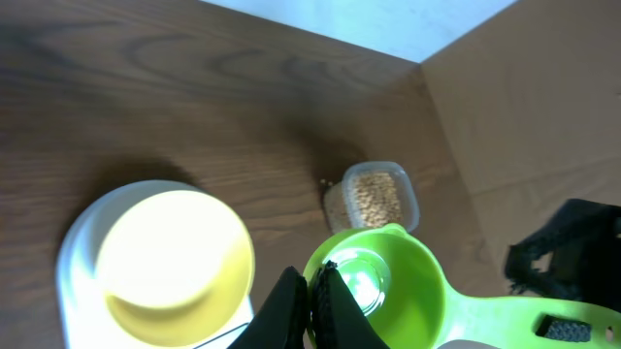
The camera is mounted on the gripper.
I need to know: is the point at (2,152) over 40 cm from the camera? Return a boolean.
false

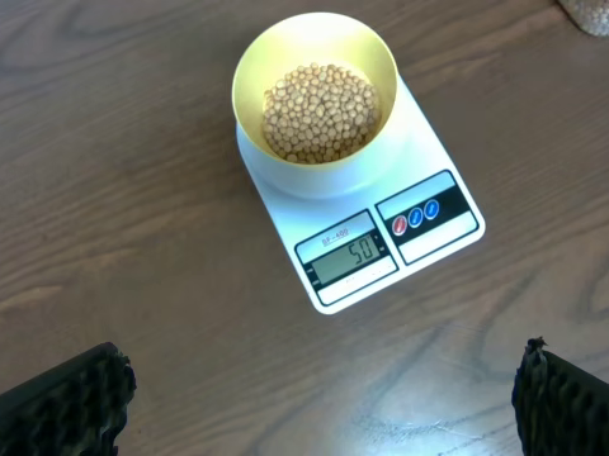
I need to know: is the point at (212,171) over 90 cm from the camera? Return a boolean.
false

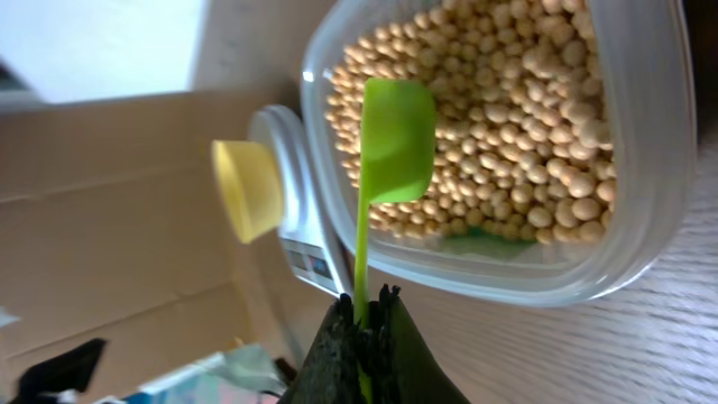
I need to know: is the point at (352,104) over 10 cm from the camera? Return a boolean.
true

